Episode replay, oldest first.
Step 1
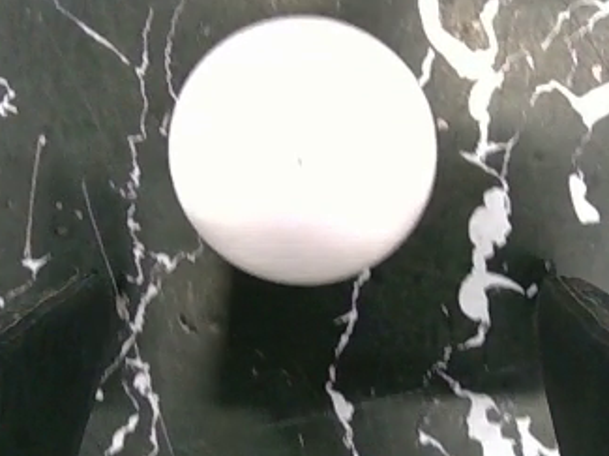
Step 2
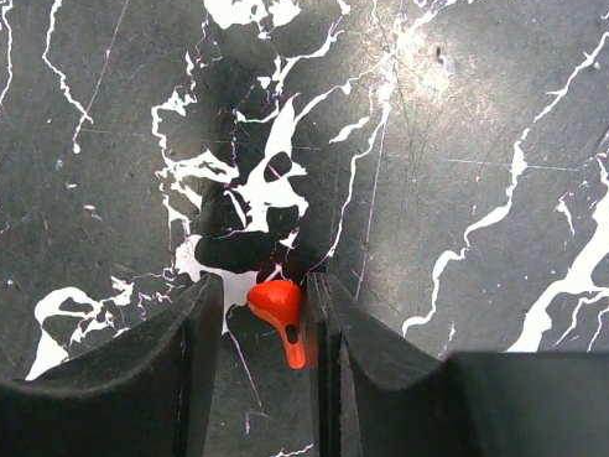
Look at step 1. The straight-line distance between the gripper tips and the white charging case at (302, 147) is 3.3 cm.
